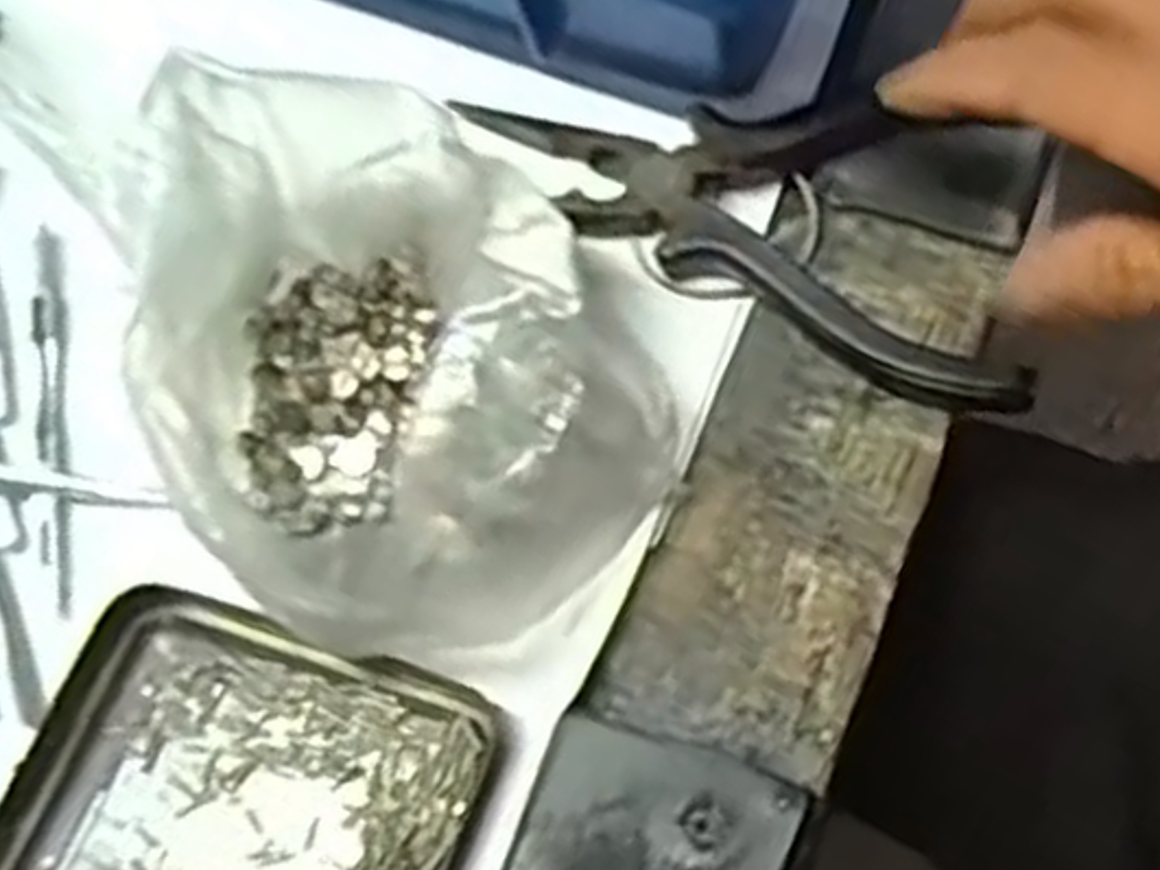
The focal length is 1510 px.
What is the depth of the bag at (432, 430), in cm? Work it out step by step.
Opposite edges: (398, 84), (398, 655)
True span ≈ 12.5 cm
Apparent span = 655 − 84 = 571 px
Depth = focal length × true span ÷ apparent span = 1510 × 12.5 ÷ 571 = 33.1 cm
